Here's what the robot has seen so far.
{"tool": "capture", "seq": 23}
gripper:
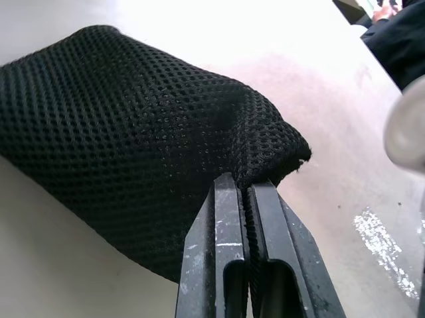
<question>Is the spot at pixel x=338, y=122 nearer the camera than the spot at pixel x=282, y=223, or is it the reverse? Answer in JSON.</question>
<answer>{"estimate": "spot at pixel x=282, y=223"}</answer>
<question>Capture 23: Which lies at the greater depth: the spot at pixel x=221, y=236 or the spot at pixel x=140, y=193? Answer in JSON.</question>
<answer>{"estimate": "spot at pixel x=140, y=193"}</answer>
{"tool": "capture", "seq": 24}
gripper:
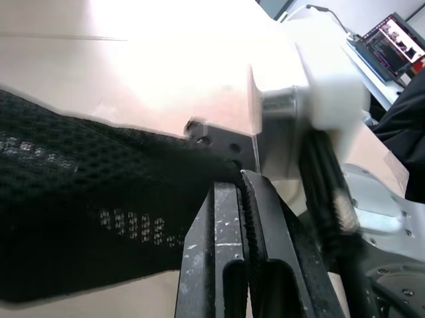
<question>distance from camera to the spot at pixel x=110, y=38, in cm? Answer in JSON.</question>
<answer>{"estimate_cm": 27.6}</answer>
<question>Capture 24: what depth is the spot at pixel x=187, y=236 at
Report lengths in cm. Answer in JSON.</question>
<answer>{"estimate_cm": 6.5}</answer>
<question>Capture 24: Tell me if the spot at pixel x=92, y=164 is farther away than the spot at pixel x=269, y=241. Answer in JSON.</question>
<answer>{"estimate": true}</answer>
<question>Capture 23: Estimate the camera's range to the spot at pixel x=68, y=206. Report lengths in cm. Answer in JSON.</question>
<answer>{"estimate_cm": 10.2}</answer>
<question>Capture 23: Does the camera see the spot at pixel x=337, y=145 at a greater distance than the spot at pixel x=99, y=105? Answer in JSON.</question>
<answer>{"estimate": true}</answer>
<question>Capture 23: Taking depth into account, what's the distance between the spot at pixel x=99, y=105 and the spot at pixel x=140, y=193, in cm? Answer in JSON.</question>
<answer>{"estimate_cm": 4.0}</answer>
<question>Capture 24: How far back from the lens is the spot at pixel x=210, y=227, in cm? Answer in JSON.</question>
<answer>{"estimate_cm": 6.8}</answer>
